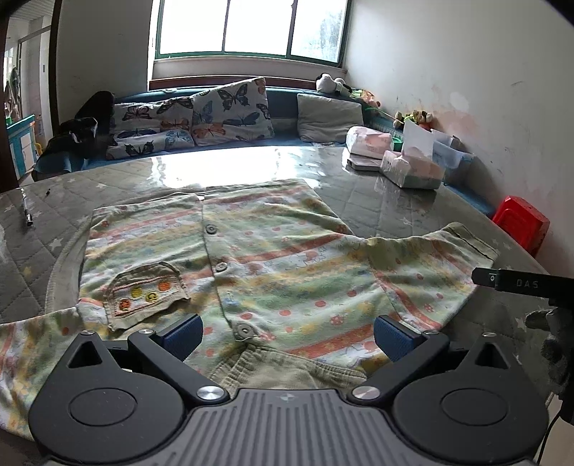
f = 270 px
- Camera-to-spot at (354, 228) range? A rough figure will do.
- 361 mm
- Camera-to-small pocket at (147, 293) range? A rough figure will do.
- 228 mm
- Camera-to-spot at (452, 81) range? A rough figure will do.
- 1480 mm
- Camera-to-spot at (375, 141) range? A rough figure will do.
- 628 mm
